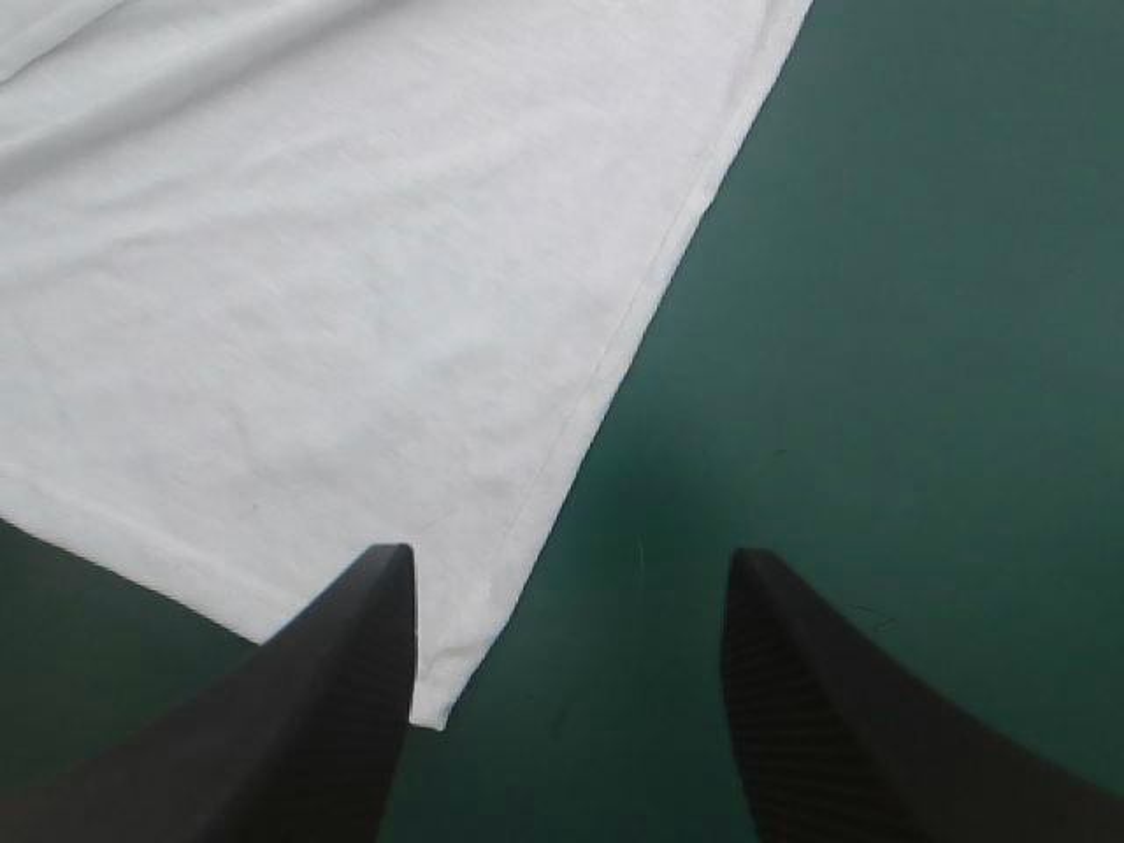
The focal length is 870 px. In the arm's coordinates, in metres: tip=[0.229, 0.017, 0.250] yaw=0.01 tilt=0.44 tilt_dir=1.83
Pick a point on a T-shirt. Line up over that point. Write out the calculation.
T-shirt: at (336, 264)
Spot straight below the gripper: (618, 508)
Error right in the image ~ -0.099 m
Error up in the image ~ 0.082 m
Image right, in the arm's axes = (cos(yaw), sin(yaw)) = (cos(0.01), sin(0.01)) = (1.000, 0.010)
Image up, in the arm's axes = (-sin(yaw), cos(yaw)) = (-0.010, 1.000)
Move = error right * image right + error up * image up = -0.099 * (1.000, 0.010) + 0.082 * (-0.010, 1.000) = (-0.100, 0.081) m
Target = tip + move = (0.229, 0.017) + (-0.100, 0.081) = (0.129, 0.098) m
Distance to move = sqrt((-0.100)**2 + 0.081**2) = 0.129 m
Lined up before moving (within 0.02 m)? 0.129 >= 0.02, so no
